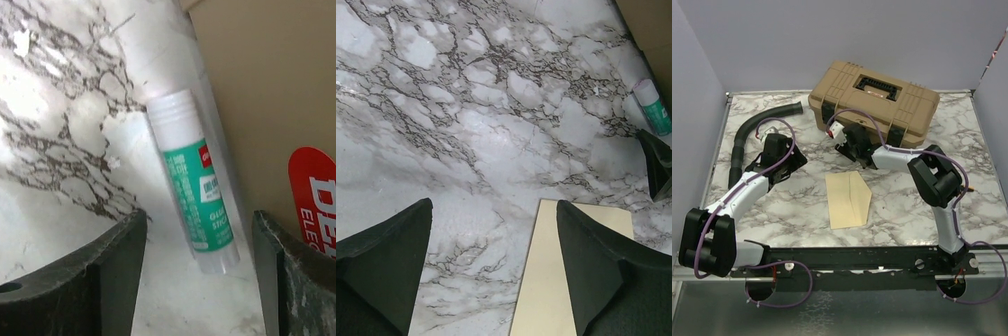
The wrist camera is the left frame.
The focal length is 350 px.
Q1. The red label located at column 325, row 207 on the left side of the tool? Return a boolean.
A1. false

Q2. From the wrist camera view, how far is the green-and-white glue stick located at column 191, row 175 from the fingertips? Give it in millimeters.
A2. About 19 millimeters from the green-and-white glue stick located at column 191, row 175.

